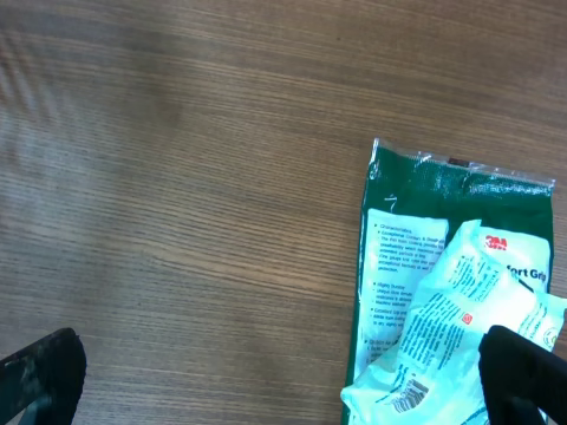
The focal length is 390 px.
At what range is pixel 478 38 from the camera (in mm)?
281

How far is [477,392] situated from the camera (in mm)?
184

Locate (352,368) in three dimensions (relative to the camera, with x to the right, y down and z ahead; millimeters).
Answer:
(41, 92, 224)

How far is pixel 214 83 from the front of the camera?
0.814 ft

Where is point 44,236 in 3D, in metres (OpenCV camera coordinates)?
(-0.138, 0.014, 0.220)

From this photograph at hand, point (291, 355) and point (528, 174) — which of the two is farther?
point (528, 174)

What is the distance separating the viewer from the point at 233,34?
0.255 m

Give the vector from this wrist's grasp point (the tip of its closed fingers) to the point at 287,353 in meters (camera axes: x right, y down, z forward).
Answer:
(0.003, 0.050, 0.132)

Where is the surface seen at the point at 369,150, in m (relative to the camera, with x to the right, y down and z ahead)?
(0.057, -0.041, 0.255)

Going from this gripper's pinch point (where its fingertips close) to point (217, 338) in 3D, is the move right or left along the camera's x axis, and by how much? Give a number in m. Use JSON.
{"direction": "left", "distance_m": 0.038}

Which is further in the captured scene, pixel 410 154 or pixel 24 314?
pixel 410 154

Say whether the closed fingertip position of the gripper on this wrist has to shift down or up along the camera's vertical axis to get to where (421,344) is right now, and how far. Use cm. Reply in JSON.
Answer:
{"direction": "down", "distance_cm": 3.4}

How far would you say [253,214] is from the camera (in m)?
0.238

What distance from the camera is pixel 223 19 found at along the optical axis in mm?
256

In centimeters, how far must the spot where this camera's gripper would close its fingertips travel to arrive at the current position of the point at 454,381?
13.2

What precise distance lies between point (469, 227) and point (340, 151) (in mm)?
92

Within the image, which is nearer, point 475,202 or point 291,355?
point 291,355

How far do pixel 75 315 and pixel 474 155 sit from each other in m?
0.274

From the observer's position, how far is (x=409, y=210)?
0.242m

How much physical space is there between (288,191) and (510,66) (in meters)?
0.194

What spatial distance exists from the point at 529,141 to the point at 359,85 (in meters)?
0.131

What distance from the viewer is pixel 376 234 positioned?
0.768ft

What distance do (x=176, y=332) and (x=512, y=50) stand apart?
1.006 feet

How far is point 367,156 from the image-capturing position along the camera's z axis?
254mm

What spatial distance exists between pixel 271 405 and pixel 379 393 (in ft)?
0.220
